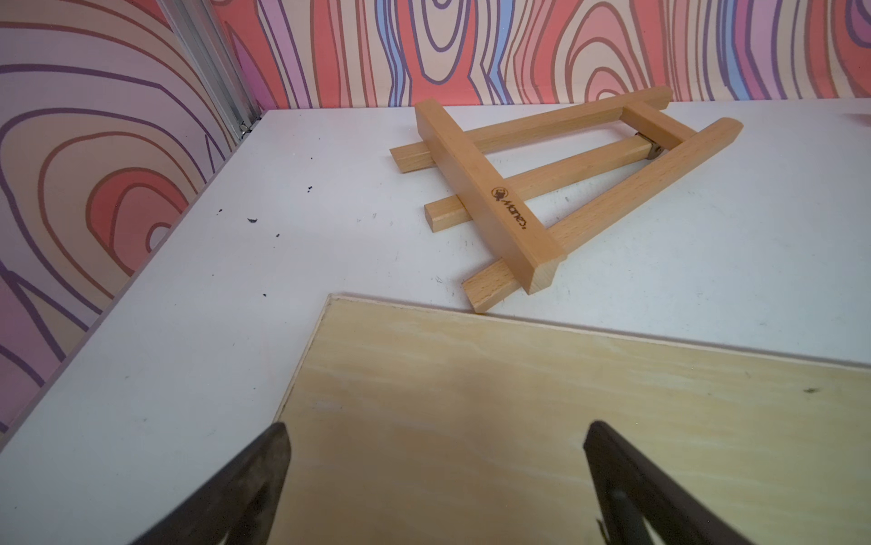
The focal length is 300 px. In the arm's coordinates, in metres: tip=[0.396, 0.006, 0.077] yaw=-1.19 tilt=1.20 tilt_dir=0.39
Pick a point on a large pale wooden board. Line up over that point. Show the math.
Large pale wooden board: pixel (440, 409)
Spot straight below the gripper: (440, 477)
Gap right in the picture ≈ 0.000 m
Gap up in the picture ≈ 0.027 m
Picture right, in the arm's axes = (cos(yaw), sin(yaw)) = (cos(-1.19), sin(-1.19)) = (0.372, -0.928)
Picture up, in the arm's axes = (-sin(yaw), cos(yaw)) = (0.928, 0.372)
Move = gap right × picture right + gap up × picture up = 0.000 × (0.372, -0.928) + 0.027 × (0.928, 0.372) = (0.025, 0.010) m
New position = tip + move = (0.396, 0.006) + (0.025, 0.010) = (0.421, 0.016) m
Distance to move = √(0.025² + 0.010²) = 0.027 m
Lined up already (within 0.02 m)? 0.027 ≥ 0.02, so no
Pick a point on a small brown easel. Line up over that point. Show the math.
Small brown easel: pixel (488, 199)
Spot straight below the gripper: (440, 477)
Gap right in the picture ≈ 0.032 m
Gap up in the picture ≈ 0.131 m
Picture right, in the arm's axes = (cos(yaw), sin(yaw)) = (cos(-1.19), sin(-1.19)) = (0.372, -0.928)
Picture up, in the arm's axes = (-sin(yaw), cos(yaw)) = (0.928, 0.372)
Move = gap right × picture right + gap up × picture up = 0.032 × (0.372, -0.928) + 0.131 × (0.928, 0.372) = (0.133, 0.019) m
New position = tip + move = (0.396, 0.006) + (0.133, 0.019) = (0.529, 0.025) m
Distance to move = √(0.133² + 0.019²) = 0.134 m
Lined up already (within 0.02 m)? 0.134 ≥ 0.02, so no
